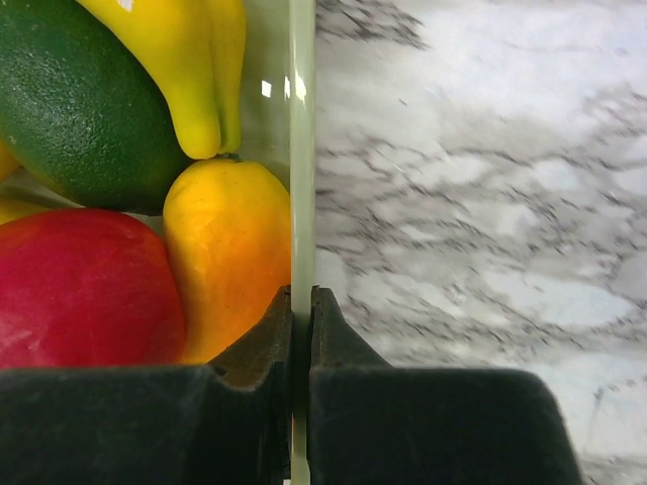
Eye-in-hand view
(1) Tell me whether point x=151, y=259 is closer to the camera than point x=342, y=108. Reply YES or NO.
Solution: YES
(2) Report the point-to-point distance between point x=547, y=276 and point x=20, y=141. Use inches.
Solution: 8.7 inches
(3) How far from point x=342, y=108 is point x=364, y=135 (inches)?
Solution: 0.6 inches
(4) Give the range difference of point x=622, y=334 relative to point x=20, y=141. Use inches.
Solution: 3.0 inches
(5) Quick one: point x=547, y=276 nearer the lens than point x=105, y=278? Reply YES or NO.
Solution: NO
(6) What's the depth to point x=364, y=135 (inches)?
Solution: 7.1 inches
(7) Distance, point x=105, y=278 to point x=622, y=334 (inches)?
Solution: 9.2 inches
